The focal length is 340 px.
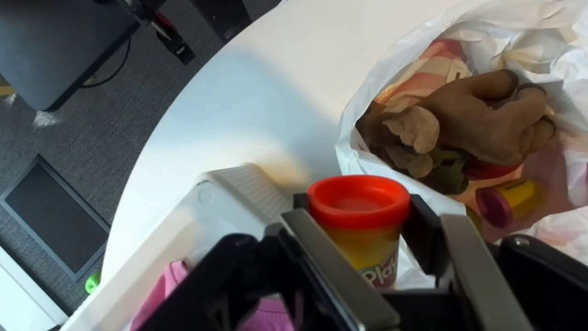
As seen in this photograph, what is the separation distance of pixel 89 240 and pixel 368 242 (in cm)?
138.0

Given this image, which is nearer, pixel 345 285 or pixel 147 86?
pixel 345 285

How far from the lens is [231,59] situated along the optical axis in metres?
0.45

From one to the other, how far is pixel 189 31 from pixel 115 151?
0.51 m

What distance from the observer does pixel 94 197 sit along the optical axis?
1247 mm

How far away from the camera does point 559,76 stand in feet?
1.12

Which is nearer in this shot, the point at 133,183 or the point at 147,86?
the point at 133,183

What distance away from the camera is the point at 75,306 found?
1.25 metres

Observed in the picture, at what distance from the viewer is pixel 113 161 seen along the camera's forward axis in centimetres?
124.3

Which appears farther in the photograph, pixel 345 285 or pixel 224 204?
pixel 224 204

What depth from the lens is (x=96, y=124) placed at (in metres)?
1.25

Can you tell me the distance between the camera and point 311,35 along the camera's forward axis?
0.45 metres

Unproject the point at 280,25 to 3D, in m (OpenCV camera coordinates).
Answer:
(-0.020, -0.190, 0.449)

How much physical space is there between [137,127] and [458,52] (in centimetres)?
113.8

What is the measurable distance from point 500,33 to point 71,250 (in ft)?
4.75

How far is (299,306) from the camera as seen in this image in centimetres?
10.6

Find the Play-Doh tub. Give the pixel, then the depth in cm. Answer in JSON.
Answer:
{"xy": [367, 248], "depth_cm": 14.1}

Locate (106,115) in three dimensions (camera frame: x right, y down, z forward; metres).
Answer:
(-0.699, -0.194, 1.248)
